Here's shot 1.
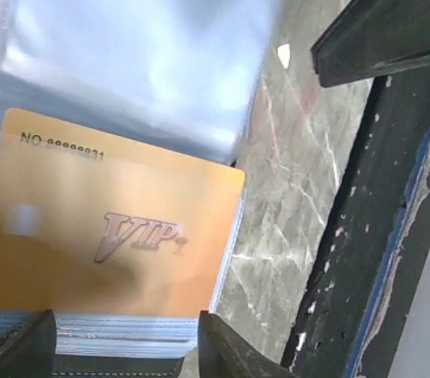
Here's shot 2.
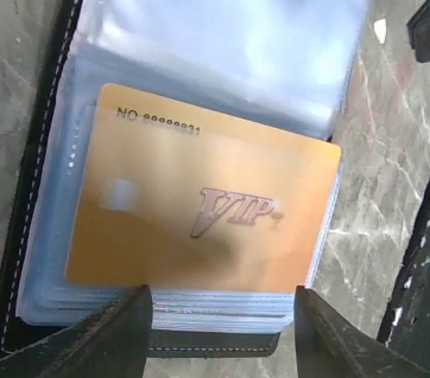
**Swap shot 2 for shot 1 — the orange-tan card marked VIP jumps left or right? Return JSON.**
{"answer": "left"}

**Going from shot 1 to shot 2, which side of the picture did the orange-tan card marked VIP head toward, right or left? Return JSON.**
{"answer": "right"}

